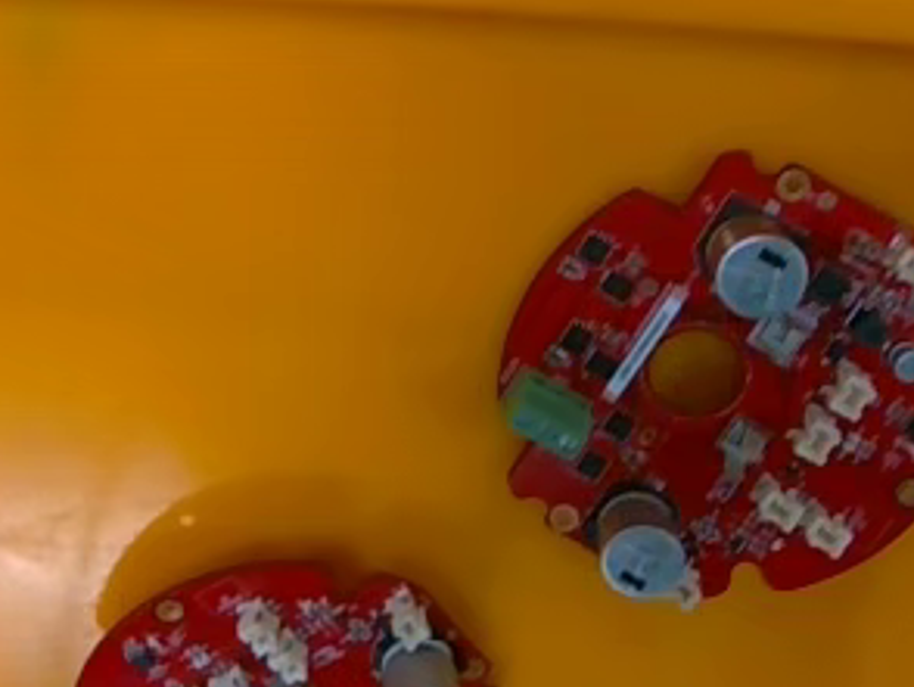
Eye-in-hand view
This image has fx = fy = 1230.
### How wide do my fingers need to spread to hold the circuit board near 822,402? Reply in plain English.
The physical width of the circuit board near 822,402 comes out to 0.092 m.

